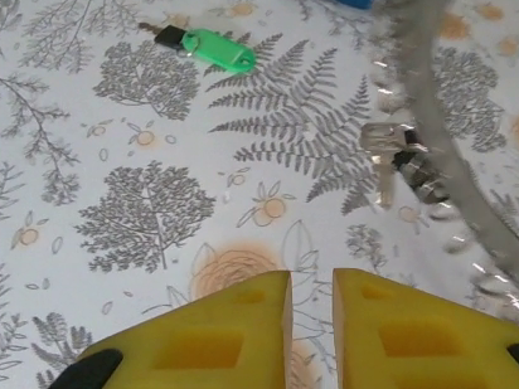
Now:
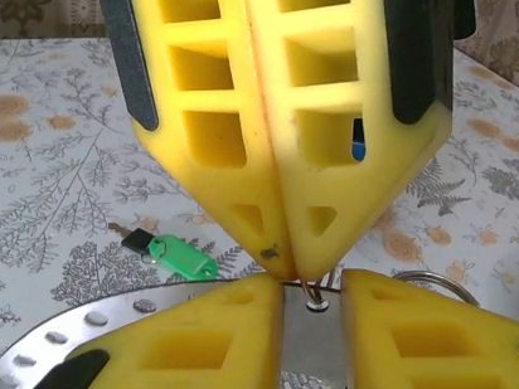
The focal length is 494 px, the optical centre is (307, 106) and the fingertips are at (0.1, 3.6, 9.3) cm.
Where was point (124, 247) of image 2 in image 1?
[157, 44]
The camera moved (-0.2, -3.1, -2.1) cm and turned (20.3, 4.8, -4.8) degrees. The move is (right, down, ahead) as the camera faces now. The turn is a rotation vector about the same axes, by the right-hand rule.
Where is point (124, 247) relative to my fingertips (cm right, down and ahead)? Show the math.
Same point in image 1: (157, 44)
Lens distortion: small
Corrected for the turn = (157, 44) rotated by (-20.3, -4.8, 4.8) degrees = (106, 207)
Parallax in y = 207 - 247 = -40 px
Pixels from centre = 207 - 106 = 101 px
Depth = (focal length * move down - pixels from centre * move ahead) / parallax = (494 * (-3.1) - 101 * (-2.1)) / (-40) = (-1531.4 - (-212.1)) / (-40) = -1319.3 / (-40) = 33.0 cm
Right of the camera = (x - centre x) * depth / focal length = (124 - 307) * 33.0 / 494 = -12.2 cm
Down from the camera = (y - centre y) * depth / focal length = (247 - 106) * 33.0 / 494 = 9.4 cm
Offset = (right, down, depth) - fingertips = (-12.2, 9.4, 33.0) - (0.1, 3.6, 9.3) = (-12.3, 5.8, 23.7) cm
Would closing now pinch that exact spot? no
